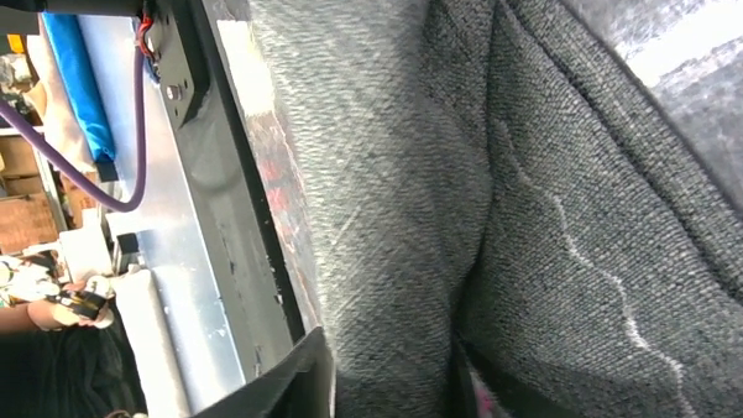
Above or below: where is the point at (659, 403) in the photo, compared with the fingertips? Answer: below
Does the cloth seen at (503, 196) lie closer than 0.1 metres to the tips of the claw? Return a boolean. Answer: true
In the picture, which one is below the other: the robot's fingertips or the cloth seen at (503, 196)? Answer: the robot's fingertips
